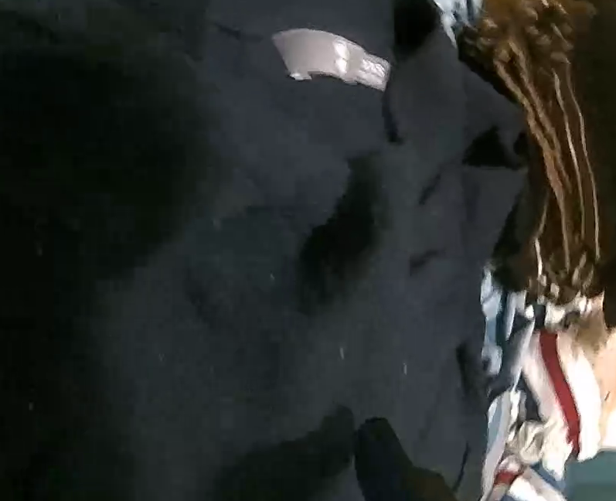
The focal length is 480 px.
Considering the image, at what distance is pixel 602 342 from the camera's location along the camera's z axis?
0.665m

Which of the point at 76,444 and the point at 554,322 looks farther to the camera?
the point at 554,322

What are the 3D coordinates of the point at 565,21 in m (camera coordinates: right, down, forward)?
(0.206, -0.181, 0.303)

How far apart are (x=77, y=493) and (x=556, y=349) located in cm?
78.9

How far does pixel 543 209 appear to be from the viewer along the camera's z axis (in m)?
0.377

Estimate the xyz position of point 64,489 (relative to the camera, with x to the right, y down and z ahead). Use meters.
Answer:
(-0.045, 0.045, 0.072)

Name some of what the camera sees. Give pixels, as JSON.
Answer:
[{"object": "dark navy garment", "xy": [169, 253]}, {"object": "grey neck label", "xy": [328, 57]}]

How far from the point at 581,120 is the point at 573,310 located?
1.729ft

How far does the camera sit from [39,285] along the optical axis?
74mm

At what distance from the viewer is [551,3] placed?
308mm

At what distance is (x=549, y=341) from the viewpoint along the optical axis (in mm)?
722

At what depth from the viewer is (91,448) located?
7.7 cm

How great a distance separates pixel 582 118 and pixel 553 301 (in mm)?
175

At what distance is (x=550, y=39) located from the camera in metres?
0.310

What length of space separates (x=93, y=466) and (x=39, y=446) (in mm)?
11

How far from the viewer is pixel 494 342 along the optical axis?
1.513ft

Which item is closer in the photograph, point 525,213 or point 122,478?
point 122,478
